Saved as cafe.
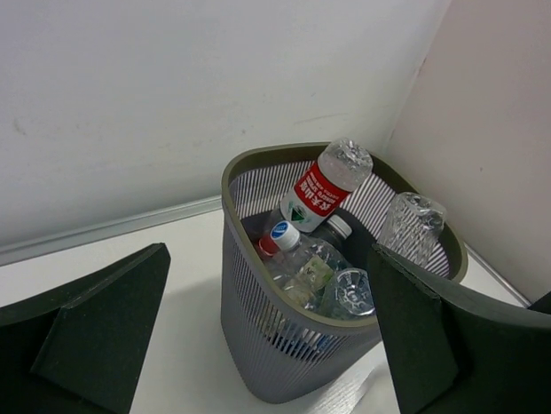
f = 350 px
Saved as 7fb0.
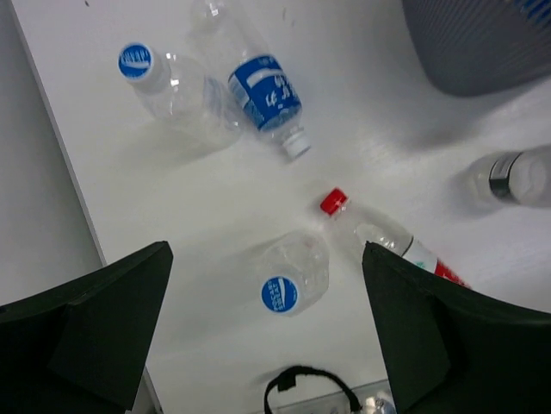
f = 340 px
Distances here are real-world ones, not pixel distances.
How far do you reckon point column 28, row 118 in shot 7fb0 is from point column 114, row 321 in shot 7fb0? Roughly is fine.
61 centimetres
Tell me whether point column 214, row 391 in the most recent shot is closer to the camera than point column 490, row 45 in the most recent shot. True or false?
false
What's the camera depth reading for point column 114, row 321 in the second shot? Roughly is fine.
10 centimetres
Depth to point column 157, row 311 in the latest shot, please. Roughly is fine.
14 centimetres
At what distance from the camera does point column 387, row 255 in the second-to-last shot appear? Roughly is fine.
12 centimetres
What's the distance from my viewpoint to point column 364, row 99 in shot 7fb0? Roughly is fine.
41 centimetres
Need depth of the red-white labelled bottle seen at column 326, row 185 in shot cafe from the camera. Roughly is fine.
42 centimetres
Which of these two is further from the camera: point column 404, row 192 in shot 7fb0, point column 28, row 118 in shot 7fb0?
point column 28, row 118 in shot 7fb0
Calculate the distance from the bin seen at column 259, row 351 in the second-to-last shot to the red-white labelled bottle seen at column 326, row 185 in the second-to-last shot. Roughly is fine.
21 centimetres
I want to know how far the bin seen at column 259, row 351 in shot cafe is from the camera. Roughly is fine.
41 centimetres
